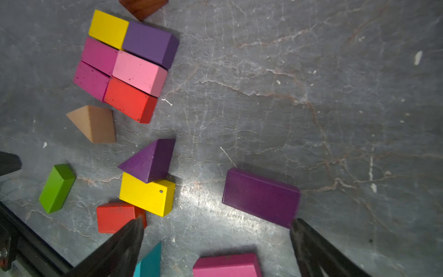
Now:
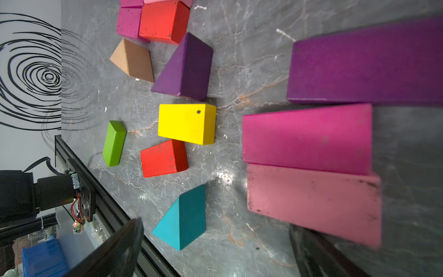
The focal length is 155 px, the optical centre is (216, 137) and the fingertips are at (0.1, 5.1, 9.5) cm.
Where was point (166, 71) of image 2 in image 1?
[135, 159]
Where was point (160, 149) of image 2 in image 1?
[121, 211]
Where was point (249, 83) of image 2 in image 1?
[200, 174]
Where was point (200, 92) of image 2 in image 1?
[162, 172]
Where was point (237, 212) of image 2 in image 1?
[186, 265]
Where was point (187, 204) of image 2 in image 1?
[147, 264]
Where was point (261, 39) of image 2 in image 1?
[210, 148]
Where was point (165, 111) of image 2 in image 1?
[128, 182]
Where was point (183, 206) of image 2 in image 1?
[143, 266]
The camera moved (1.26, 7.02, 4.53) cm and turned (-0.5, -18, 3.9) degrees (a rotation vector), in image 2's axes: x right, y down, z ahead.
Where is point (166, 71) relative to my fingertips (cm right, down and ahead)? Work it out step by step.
In image 1: (135, 159)
Lens distortion: small
With the camera's turn undone = (135, 159) rotated by (0.5, 18, -3.9) degrees = (191, 159)
Disparity in y = 159 - 71 = 88 px
Pixels from centre = 159 - 137 = 22 px
Depth = (focal length * move down - pixels from centre * move ahead) / disparity = (155 * 7.02 - 22 * 4.53) / 88 = (1088.1 - 99.66) / 88 = 988.44 / 88 = 11.2 cm
Right of the camera: about -3.7 cm
Down from the camera: about -4.5 cm
From the fingertips = (right, down, depth) - fingertips = (-3.7, -4.5, 11.2) - (0.1, 5.1, 9.5) = (-3.8, -9.6, 1.7) cm
Between the fingers? no
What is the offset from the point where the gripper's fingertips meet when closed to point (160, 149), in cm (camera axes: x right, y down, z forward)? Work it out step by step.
In image 1: (121, 211)
Lens distortion: small, but non-square pixels can throw off triangulation
Estimated depth: about 15.3 cm
Right of the camera = (x - centre x) * depth / focal length = (160 - 216) * 15.3 / 155 = -5.5 cm
Down from the camera = (y - centre y) * depth / focal length = (149 - 137) * 15.3 / 155 = 1.2 cm
From the fingertips = (right, down, depth) - fingertips = (-5.5, 1.2, 15.3) - (0.1, 5.1, 9.5) = (-5.6, -3.9, 5.8) cm
Between the fingers? no
